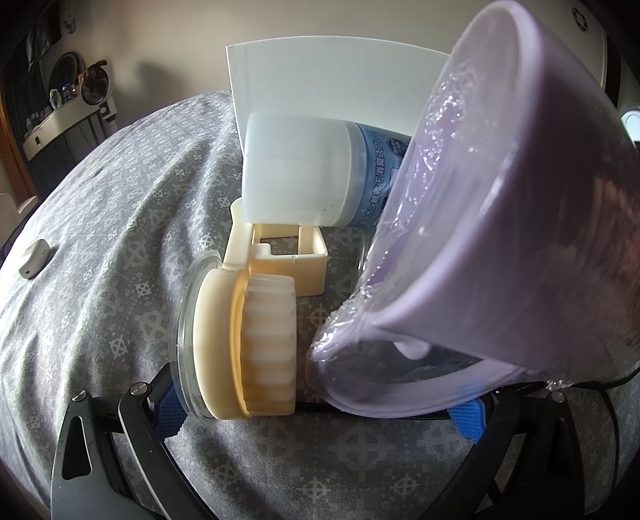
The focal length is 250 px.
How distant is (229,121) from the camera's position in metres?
0.240

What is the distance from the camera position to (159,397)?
57mm

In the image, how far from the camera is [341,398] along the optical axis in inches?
2.57

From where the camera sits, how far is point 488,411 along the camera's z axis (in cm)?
5.1

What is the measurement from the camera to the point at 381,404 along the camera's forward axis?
64 mm

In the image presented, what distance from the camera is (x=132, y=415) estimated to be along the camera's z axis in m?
0.047

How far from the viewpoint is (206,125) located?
9.68 inches
